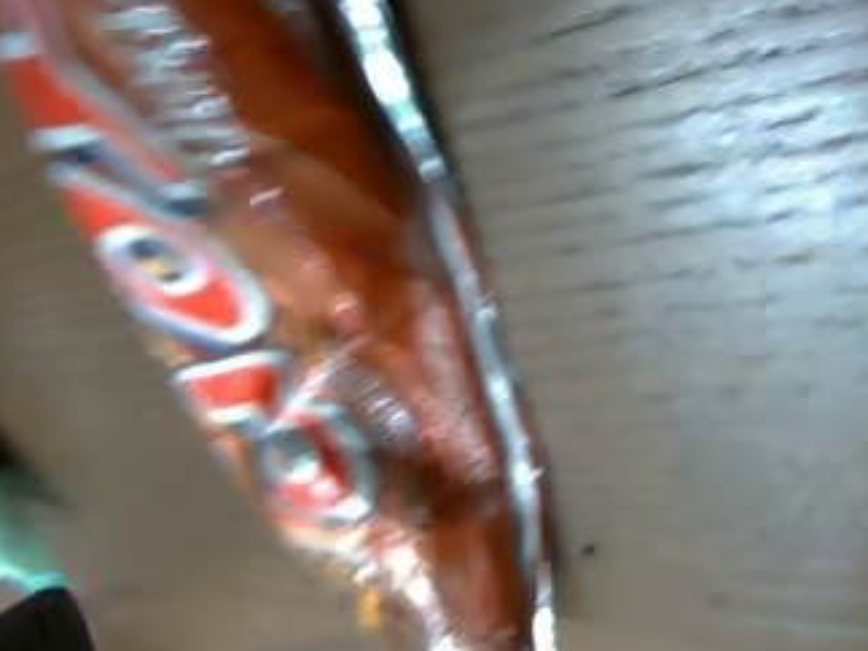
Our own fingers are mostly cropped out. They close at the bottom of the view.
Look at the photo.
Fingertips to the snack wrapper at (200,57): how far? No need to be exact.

0.07 meters

